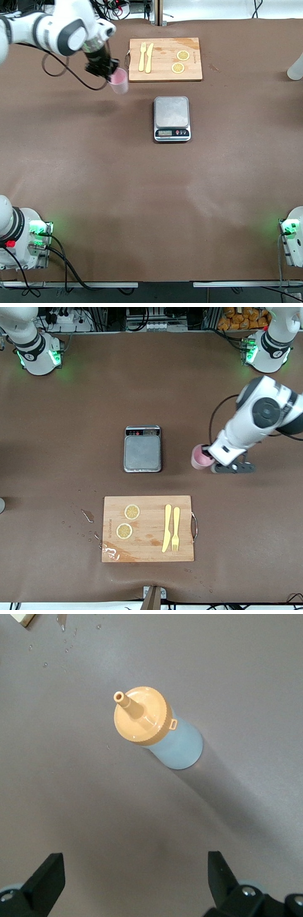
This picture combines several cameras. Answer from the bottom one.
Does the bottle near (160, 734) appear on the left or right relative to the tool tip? right
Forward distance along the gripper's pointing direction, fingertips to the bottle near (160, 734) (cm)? about 7.1 cm
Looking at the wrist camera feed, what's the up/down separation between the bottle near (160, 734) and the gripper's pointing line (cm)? up 8.1 cm
